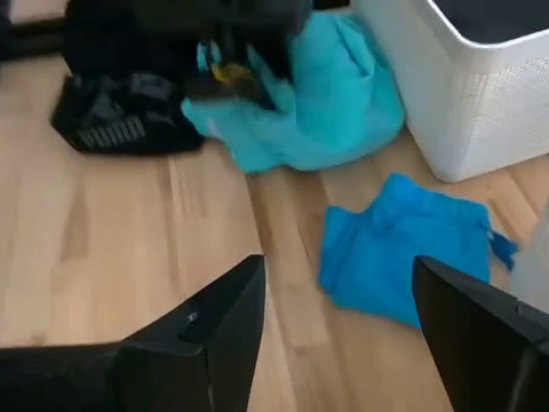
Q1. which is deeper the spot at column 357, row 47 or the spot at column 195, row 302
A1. spot at column 357, row 47

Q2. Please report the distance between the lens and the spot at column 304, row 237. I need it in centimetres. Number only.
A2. 41.2

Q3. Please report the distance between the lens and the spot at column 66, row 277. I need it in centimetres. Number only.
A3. 41.5

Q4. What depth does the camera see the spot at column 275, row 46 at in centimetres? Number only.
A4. 40.3

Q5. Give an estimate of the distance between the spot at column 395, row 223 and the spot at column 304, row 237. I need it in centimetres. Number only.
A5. 10.0

